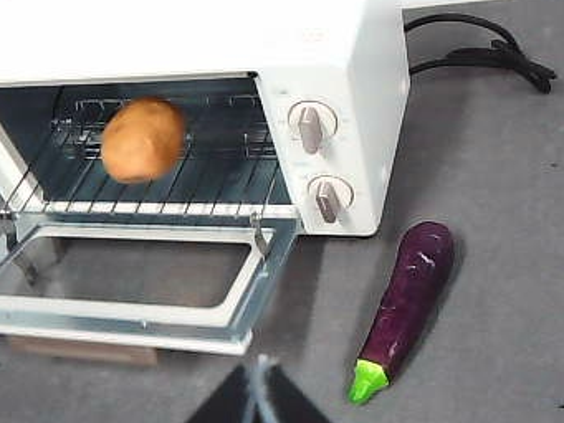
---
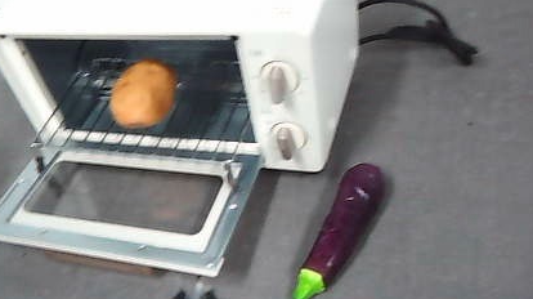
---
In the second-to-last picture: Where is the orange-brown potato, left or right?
left
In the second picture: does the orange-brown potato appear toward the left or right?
left
